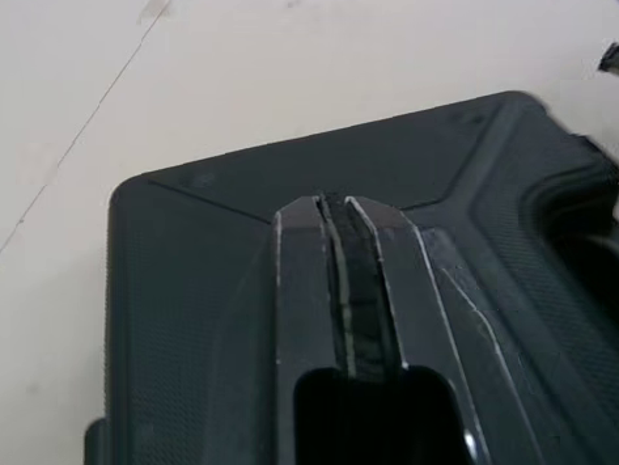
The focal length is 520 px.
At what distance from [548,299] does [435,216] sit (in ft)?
0.149

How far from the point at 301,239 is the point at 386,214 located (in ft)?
0.051

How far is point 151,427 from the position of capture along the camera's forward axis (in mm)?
122

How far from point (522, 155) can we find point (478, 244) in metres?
0.058

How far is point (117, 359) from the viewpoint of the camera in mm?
141

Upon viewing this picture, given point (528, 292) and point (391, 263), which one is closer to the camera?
point (391, 263)

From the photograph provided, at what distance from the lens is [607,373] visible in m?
0.118

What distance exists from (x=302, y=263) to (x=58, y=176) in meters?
0.308

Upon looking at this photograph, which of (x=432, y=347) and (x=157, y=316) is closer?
(x=432, y=347)

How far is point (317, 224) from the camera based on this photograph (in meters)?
0.073

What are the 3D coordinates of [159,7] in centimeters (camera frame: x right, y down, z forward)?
(-14.1, -21.1, 48.3)

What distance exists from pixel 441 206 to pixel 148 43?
0.356 m

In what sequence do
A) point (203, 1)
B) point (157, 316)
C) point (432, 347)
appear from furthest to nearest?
point (203, 1) > point (157, 316) > point (432, 347)

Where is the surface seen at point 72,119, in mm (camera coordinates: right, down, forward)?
(-169, -80, 366)

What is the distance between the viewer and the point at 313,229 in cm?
7.1

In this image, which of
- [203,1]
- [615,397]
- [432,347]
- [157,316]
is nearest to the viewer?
[432,347]

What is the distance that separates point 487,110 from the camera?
8.38 inches

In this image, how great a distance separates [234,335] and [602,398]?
0.093 m

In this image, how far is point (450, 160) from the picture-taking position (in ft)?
0.619

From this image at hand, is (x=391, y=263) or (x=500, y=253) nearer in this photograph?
(x=391, y=263)

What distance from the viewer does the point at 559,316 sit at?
12.8cm

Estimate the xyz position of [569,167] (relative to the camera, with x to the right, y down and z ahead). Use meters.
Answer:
(0.093, -0.023, 0.181)

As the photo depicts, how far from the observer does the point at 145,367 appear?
0.136 metres
